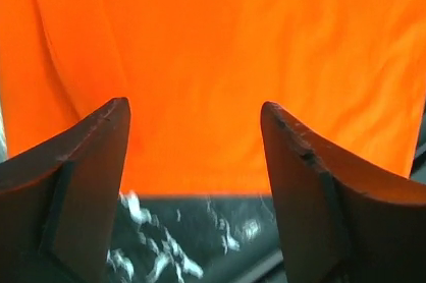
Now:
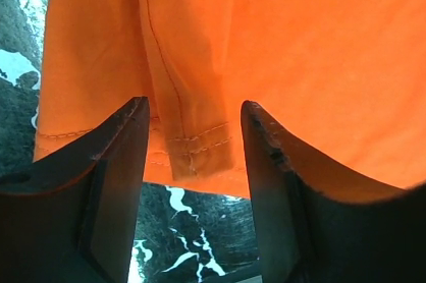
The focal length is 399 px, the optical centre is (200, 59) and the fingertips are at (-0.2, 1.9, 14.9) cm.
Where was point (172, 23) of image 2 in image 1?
[82, 72]
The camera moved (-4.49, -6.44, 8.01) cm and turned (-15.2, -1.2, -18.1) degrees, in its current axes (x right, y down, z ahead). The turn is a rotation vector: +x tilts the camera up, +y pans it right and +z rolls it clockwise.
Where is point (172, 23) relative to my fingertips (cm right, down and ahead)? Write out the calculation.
Match in image 1: (82, 72)
Lens distortion: small
Without the rotation = (82, 72) rotated by (15.2, 1.2, 18.1) degrees = (105, -71)
Parallax in y = -71 − 23 = -94 px
Pixels from centre = -71 − 59 = -130 px
Depth = (focal length × move down − pixels from centre × move ahead) ÷ parallax = (399 × (-6.44) − (-130) × 8.01) ÷ (-94) = (-2569.56 − (-1041.3)) ÷ (-94) = -1528.26 ÷ (-94) = 16.3 cm
Right of the camera = (x − centre x) × depth ÷ focal length = (172 − 200) × 16.3 ÷ 399 = -1.1 cm
Down from the camera = (y − centre y) × depth ÷ focal length = (23 − 59) × 16.3 ÷ 399 = -1.5 cm
From the fingertips = (right, down, depth) − fingertips = (-1.1, -1.5, 16.3) − (-0.2, 1.9, 14.9) = (-0.9, -3.4, 1.4) cm
If I closed now, would that point be between the fingertips? no
